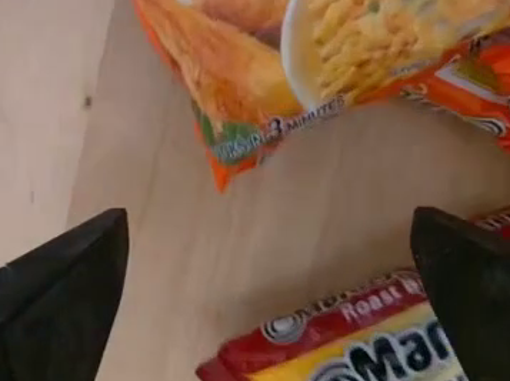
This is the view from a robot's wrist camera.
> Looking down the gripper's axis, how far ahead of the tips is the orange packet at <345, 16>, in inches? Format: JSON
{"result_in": 0.8}
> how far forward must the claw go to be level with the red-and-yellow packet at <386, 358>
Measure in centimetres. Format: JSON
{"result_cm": 1.6}
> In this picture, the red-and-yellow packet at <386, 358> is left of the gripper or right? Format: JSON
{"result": "right"}
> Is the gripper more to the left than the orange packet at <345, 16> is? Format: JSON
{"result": true}
